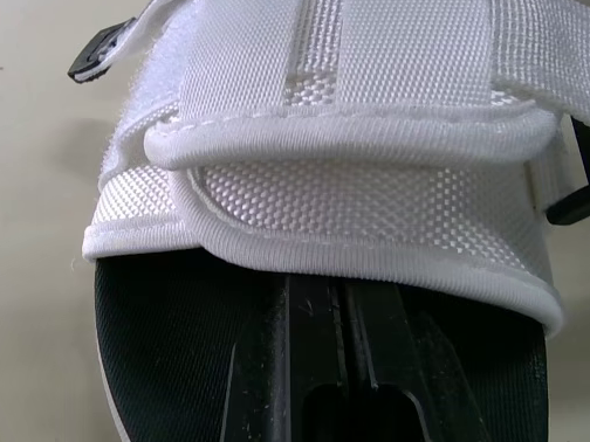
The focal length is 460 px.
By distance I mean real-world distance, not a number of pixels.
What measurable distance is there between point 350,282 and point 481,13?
0.160ft

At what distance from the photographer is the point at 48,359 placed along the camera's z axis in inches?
3.99

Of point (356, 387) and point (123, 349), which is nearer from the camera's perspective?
point (356, 387)

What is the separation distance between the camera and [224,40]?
0.262 feet

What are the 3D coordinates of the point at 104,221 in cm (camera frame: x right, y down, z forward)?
(-3.8, 0.0, 9.1)

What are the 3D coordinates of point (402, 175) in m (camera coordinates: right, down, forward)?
(0.017, -0.007, 0.072)

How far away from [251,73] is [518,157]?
0.044 meters

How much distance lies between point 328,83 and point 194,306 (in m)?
0.048

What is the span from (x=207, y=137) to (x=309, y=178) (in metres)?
0.017

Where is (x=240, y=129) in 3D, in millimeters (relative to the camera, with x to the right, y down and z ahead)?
(-8, -14, 70)

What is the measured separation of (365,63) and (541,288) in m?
0.048

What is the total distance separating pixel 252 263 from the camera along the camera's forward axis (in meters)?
0.072

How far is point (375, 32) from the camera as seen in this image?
74 mm

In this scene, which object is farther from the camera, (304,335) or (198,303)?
(198,303)

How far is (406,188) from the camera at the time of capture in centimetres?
7.2

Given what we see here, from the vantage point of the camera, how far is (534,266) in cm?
8.1

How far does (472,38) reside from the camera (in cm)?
7.3

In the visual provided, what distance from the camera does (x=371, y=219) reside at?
71mm

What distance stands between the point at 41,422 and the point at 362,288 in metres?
0.075

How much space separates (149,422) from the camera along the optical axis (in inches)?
3.18

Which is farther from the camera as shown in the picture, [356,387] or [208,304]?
[208,304]
